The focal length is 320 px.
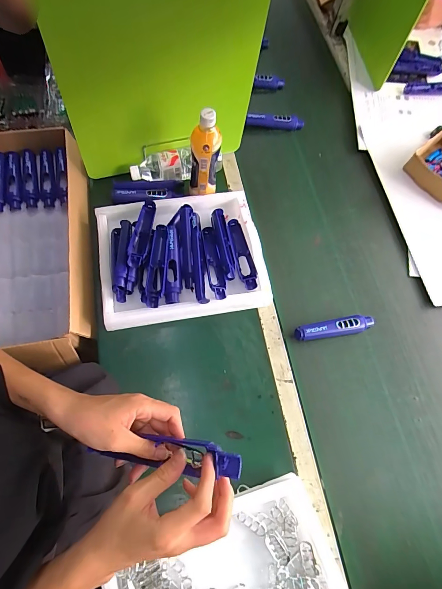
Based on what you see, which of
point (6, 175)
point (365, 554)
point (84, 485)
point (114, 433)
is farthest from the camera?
point (6, 175)

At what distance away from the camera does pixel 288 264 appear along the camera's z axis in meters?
0.783

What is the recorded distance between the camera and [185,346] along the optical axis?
0.666 metres

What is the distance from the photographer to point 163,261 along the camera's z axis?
67.6 centimetres

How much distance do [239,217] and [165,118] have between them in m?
0.287

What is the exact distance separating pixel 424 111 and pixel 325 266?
1.993 ft

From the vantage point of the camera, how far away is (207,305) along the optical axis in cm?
65.6

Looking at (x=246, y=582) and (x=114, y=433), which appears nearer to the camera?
(x=114, y=433)

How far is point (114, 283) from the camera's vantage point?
65.2 cm

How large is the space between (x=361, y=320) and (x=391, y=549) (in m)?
0.423

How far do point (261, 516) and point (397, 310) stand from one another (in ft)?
1.745

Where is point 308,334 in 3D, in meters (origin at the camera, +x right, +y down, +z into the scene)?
(0.180, 0.089, 0.683)

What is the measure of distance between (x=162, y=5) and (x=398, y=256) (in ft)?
2.266

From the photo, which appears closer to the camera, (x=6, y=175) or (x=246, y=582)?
(x=246, y=582)

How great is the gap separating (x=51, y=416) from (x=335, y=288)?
653 millimetres

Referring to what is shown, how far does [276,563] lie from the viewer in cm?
48.4

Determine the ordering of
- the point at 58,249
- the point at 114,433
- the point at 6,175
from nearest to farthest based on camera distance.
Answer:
1. the point at 114,433
2. the point at 58,249
3. the point at 6,175

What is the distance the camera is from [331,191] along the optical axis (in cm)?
90.2

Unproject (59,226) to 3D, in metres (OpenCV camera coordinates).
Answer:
(-0.408, -0.168, 0.782)

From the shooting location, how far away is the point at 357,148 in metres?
0.948

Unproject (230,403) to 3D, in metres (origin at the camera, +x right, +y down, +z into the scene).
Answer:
(0.017, 0.218, 0.616)

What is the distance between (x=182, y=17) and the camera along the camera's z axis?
1.475 ft

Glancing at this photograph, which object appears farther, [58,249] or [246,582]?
[58,249]
